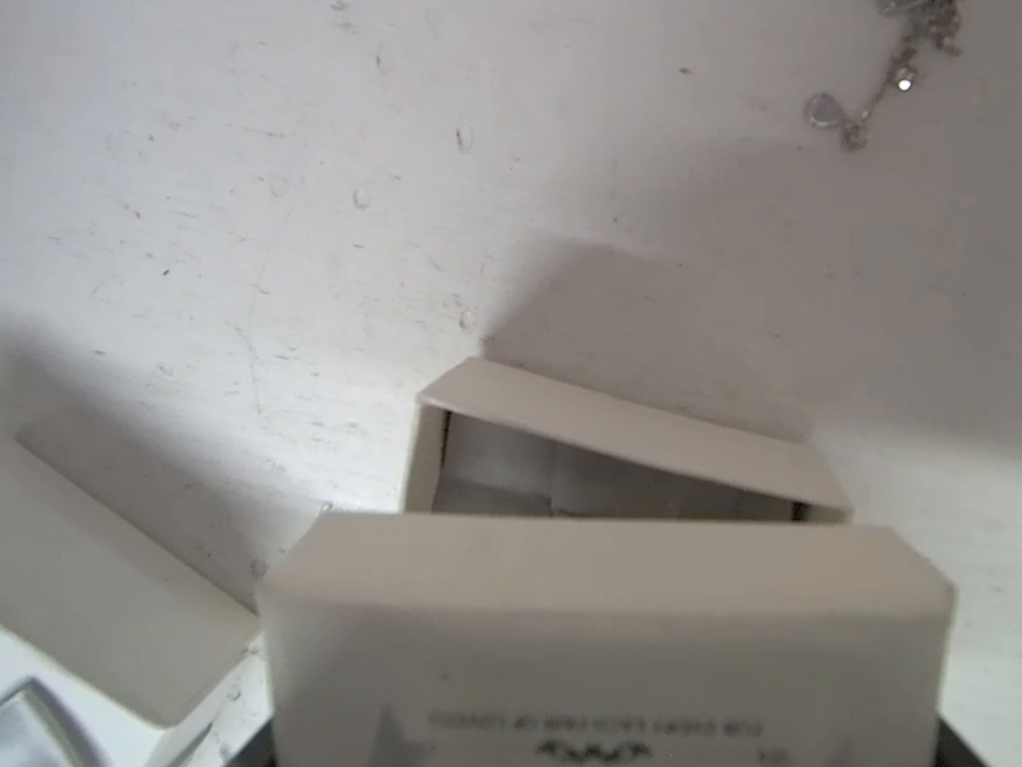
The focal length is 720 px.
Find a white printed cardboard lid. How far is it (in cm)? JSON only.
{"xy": [608, 682], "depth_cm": 7.1}
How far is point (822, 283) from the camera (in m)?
0.139
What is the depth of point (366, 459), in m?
0.152
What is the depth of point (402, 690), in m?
0.072
